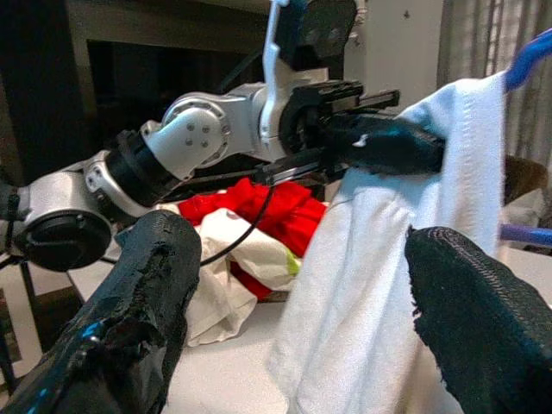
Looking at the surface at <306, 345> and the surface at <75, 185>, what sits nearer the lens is the surface at <306, 345>.
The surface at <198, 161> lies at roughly 280 millimetres from the camera.
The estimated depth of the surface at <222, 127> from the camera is 271 millimetres.
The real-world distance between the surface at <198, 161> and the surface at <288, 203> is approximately 340 millimetres.
